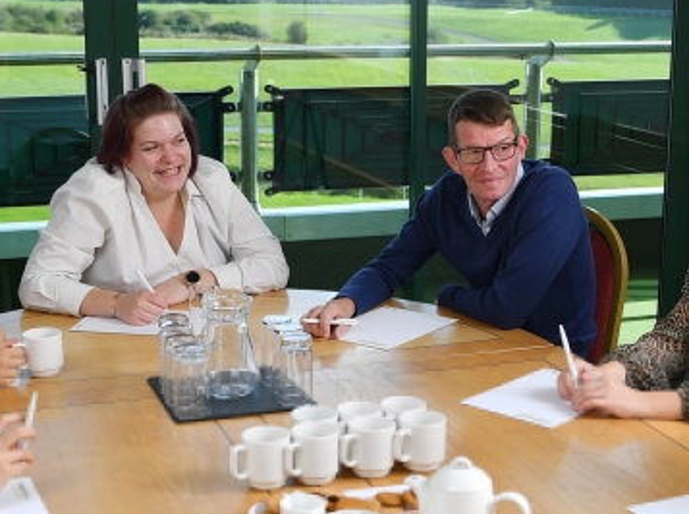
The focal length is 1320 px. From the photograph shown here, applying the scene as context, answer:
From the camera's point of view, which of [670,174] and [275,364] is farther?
[670,174]

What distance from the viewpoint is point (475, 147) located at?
3.16 metres

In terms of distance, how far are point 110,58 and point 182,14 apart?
294 millimetres

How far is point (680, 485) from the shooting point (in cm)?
203

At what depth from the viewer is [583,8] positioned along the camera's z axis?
200 inches

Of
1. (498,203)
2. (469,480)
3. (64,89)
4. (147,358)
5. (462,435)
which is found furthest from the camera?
(64,89)

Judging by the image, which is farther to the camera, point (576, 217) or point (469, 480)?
point (576, 217)

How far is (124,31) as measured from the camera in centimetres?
449

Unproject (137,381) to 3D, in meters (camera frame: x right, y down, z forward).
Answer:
(-0.41, 0.24, 2.58)

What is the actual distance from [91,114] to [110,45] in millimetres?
245

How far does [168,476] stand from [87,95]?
2.70 metres

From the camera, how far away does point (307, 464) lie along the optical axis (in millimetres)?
1970

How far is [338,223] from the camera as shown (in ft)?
16.4

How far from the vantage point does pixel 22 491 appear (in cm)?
198

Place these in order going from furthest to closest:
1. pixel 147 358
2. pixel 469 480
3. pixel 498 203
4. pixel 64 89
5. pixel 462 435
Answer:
pixel 64 89, pixel 498 203, pixel 147 358, pixel 462 435, pixel 469 480

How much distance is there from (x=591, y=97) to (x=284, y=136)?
1.24m

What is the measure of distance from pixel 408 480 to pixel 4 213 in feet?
10.2

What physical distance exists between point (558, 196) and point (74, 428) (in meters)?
1.42

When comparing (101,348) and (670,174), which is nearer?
(101,348)

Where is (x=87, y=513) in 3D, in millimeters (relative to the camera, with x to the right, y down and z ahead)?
(-373, 371, 1897)

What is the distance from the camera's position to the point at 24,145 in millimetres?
4609

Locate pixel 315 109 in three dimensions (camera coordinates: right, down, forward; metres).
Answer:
(-0.11, -0.54, 4.85)

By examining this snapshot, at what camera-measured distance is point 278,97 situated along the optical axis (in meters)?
4.82
